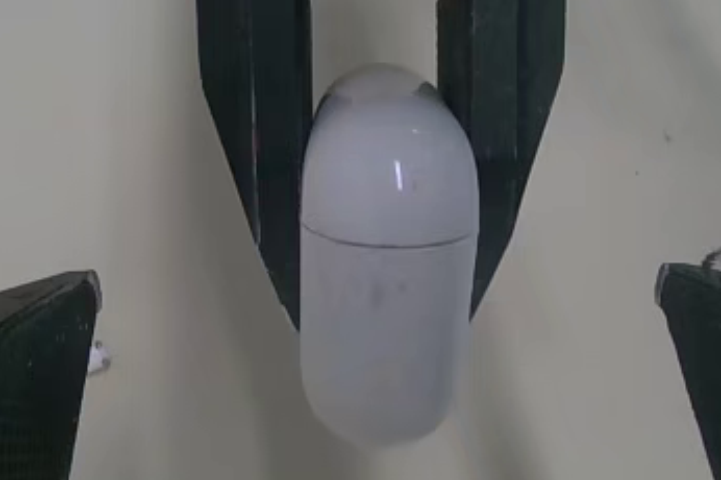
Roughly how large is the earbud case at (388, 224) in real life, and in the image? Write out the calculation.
Physical size ≈ 5.1 cm
Edges: (386, 445), (391, 66)
Size in the image = sqrt((391 - 386)^2 + (445 - 66)^2) = 379 px
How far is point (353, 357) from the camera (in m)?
0.097
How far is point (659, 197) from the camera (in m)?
0.202
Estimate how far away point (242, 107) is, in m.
0.112
